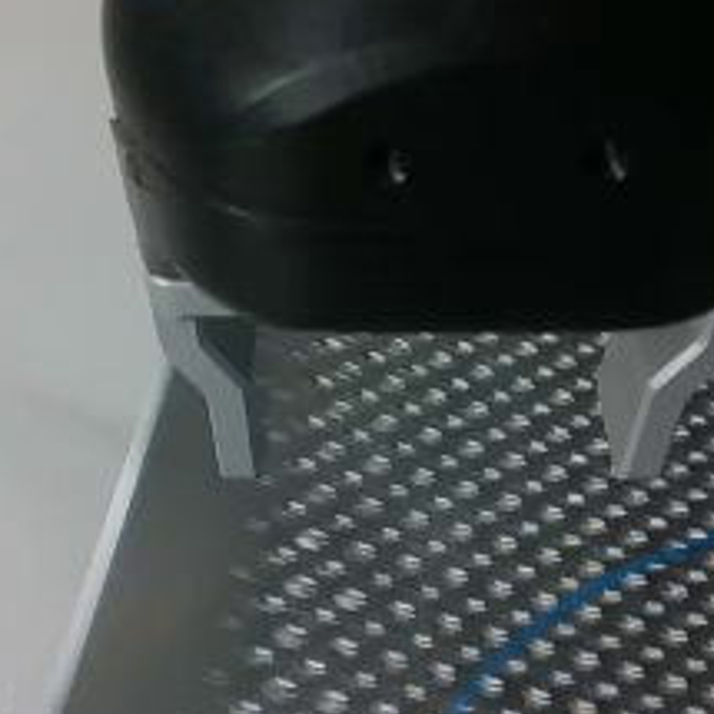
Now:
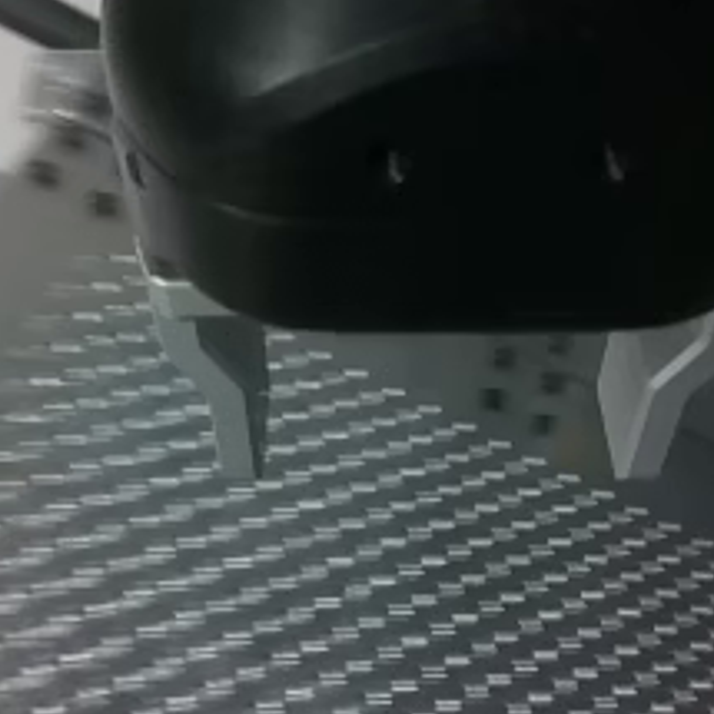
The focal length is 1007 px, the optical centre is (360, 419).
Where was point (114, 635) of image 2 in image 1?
[470, 399]
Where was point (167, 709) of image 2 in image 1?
[523, 450]
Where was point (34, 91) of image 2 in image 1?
out of view
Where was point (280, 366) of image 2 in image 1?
hidden
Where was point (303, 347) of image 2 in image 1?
hidden
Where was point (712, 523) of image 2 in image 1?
out of view
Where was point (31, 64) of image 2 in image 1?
out of view
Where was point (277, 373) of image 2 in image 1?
hidden
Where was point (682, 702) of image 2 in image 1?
out of view
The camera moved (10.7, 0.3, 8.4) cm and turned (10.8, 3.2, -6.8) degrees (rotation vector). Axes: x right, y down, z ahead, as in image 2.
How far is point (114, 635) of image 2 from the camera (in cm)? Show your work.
Match in image 1: (470, 399)
Lens distortion: small
Corrected for the turn = (470, 399) rotated by (-10.8, -3.2, 6.8) degrees = (405, 600)
Shift in x = 405 - 114 = 291 px
Pixels from centre = 405 - 360 = 45 px
Depth = (focal length · move right - pixels from centre · move ahead) / shift = (1007 · 10.7 - 45 · 8.4) / 291 = (10774.9 - 378) / 291 = 10396.9 / 291 = 35.7 cm
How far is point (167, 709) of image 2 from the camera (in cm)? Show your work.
Match in image 1: (523, 450)
Lens distortion: small
Corrected for the turn = (523, 450) rotated by (-10.8, -3.2, 6.8) degrees = (453, 658)
Shift in x = 453 - 167 = 286 px
Pixels from centre = 453 - 360 = 93 px
Depth = (focal length · move right - pixels from centre · move ahead) / shift = (1007 · 10.7 - 93 · 8.4) / 286 = (10774.9 - 781.2) / 286 = 9993.7 / 286 = 34.9 cm
